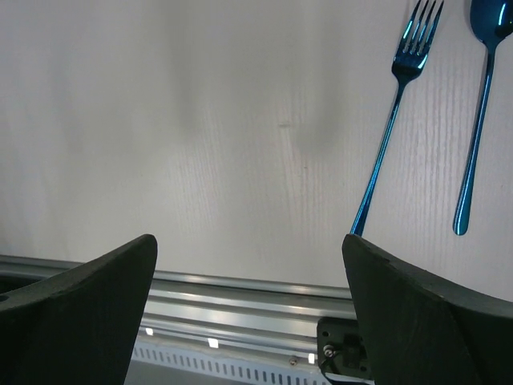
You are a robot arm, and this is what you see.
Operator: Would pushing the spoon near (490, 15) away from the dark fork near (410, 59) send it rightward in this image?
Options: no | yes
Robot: yes
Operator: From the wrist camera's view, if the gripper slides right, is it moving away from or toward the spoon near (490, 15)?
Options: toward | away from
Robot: toward
